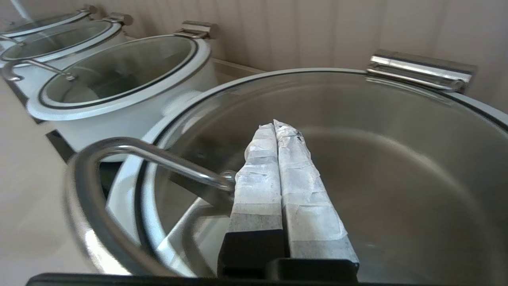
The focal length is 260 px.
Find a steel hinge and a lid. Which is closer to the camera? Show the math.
Steel hinge: pixel (445, 76), depth: about 29.5 cm
Lid: pixel (127, 70), depth: about 57.9 cm
Compare the depths: 29.5 < 57.9
Closer: steel hinge
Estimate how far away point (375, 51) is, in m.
0.40
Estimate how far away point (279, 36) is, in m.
0.50
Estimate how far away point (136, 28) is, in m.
0.88
